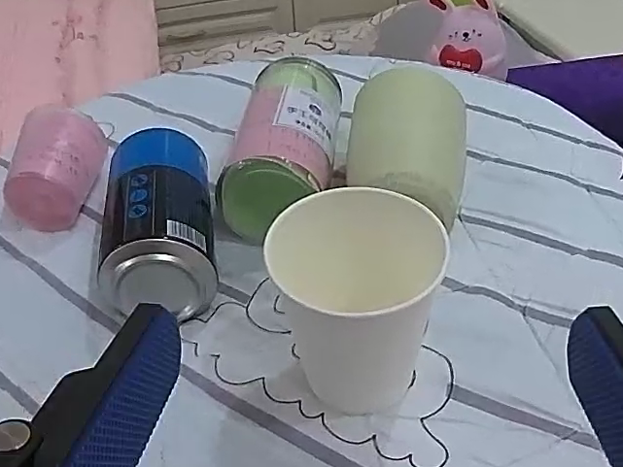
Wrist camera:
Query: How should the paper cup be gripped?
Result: Close the jaws gently around its sides so that the thin wall doesn't get crushed.
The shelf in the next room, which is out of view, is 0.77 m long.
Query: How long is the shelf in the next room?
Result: The shelf is 0.77 m long.
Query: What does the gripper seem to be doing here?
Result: Reaching for a paper cup
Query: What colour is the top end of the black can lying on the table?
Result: It is blue.
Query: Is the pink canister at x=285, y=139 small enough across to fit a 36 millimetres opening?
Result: no
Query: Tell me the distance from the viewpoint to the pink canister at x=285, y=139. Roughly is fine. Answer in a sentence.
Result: The range from the camera to the pink canister at x=285, y=139 is 345 millimetres.
